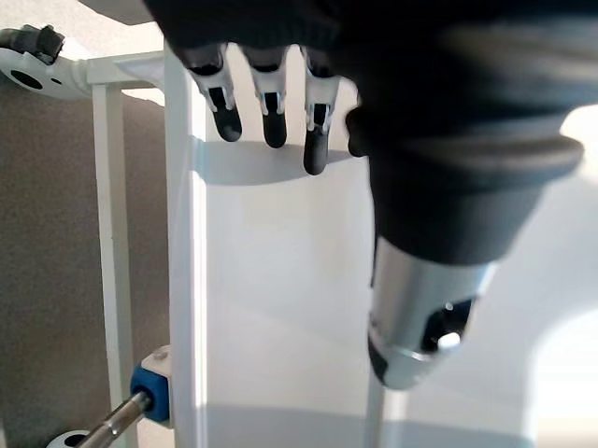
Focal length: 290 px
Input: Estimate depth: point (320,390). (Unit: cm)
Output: About 18.0 cm.
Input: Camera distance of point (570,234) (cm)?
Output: About 14.6 cm.
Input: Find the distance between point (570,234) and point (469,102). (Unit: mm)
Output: About 147 mm.
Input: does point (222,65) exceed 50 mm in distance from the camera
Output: Yes.
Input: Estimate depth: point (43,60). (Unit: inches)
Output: About 14.7 in.
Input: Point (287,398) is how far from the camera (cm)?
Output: About 18.6 cm.
